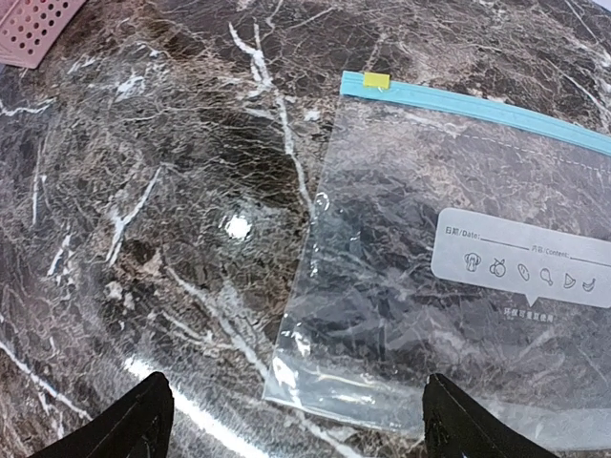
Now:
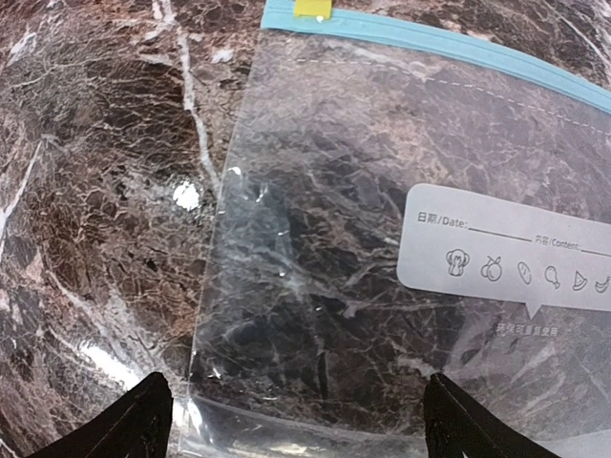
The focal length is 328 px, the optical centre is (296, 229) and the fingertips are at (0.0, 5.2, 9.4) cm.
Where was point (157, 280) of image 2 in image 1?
[264, 273]
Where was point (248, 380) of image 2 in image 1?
[328, 347]
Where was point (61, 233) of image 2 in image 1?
[181, 238]
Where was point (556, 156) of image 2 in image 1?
[552, 188]
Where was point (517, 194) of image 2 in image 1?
[521, 216]
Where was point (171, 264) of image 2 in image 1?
[276, 262]
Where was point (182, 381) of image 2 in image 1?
[277, 348]
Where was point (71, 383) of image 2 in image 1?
[176, 355]
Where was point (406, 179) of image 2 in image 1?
[441, 207]
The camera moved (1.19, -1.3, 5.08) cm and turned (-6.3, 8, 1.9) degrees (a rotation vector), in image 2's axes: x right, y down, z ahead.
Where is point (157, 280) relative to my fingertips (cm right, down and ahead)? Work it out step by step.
Same point in image 1: (264, 273)
Lens distortion: too large to triangulate
Depth ≈ 10.9 cm
Right of the camera ≈ -5.0 cm
Down from the camera ≈ 1.8 cm
From the fingertips = (right, down, depth) - fingertips = (-5.0, 1.8, 10.9) - (0.0, 5.2, 9.4) = (-5.0, -3.4, 1.5) cm
Between the fingers? no
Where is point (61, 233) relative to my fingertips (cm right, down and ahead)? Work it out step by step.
Same point in image 1: (181, 238)
Lens distortion: too large to triangulate
Depth ≈ 11.6 cm
Right of the camera ≈ -10.1 cm
Down from the camera ≈ 0.2 cm
From the fingertips = (right, down, depth) - fingertips = (-10.1, 0.2, 11.6) - (0.0, 5.2, 9.4) = (-10.1, -5.0, 2.2) cm
Between the fingers? no
